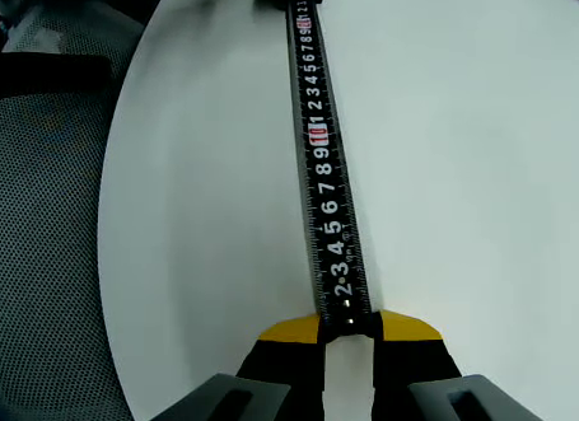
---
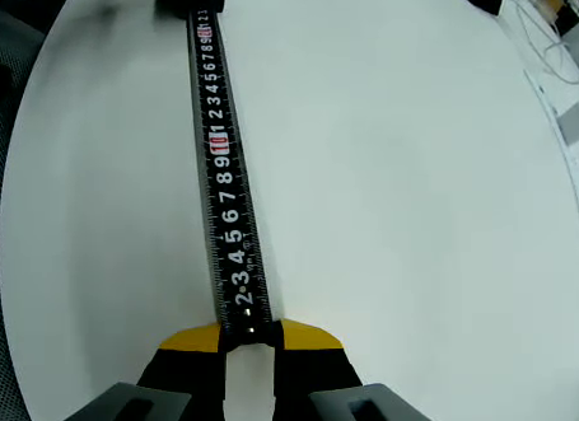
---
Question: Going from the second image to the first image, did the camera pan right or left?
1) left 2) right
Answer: 1) left

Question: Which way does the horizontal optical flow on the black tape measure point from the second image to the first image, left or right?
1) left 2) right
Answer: 2) right

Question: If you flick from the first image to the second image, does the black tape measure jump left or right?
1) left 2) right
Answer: 1) left

